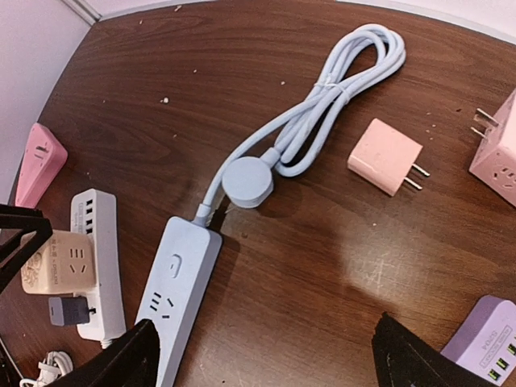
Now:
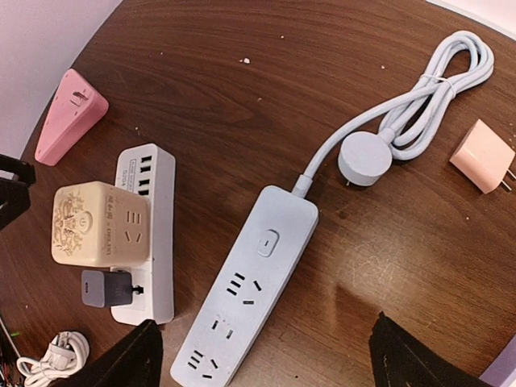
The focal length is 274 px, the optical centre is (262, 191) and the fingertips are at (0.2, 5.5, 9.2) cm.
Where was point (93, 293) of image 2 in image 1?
[56, 315]
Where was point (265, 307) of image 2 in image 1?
[178, 320]
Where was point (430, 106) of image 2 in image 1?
[308, 120]
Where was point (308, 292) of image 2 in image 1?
[220, 306]
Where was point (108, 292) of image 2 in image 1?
[66, 313]
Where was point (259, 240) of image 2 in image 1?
[167, 264]
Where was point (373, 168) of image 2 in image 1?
[252, 192]
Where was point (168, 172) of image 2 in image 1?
[108, 211]
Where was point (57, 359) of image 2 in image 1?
[45, 375]
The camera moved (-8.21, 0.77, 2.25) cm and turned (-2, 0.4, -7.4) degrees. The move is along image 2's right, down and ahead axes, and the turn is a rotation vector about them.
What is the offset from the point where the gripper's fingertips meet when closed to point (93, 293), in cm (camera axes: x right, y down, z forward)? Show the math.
In image 1: (56, 315)
Lens distortion: too large to triangulate
Depth by eye ≈ 17.0 cm
Right of the camera ≈ -12.8 cm
Down from the camera ≈ 7.7 cm
From the fingertips = (right, down, depth) - fingertips = (-12.8, 7.7, 17.0) - (0.2, 5.5, 9.2) = (-13.0, 2.2, 7.8) cm
Is that point where the fingertips would close? no
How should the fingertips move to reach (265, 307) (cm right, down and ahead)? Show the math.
In image 1: (178, 320)
Lens distortion: too large to triangulate
Depth by eye ≈ 17.2 cm
Right of the camera ≈ 0.2 cm
Down from the camera ≈ 7.7 cm
From the fingertips = (right, down, depth) - fingertips = (0.2, 7.7, 17.2) - (0.2, 5.5, 9.2) = (0.0, 2.2, 8.0) cm
Is that point where the fingertips would close? no
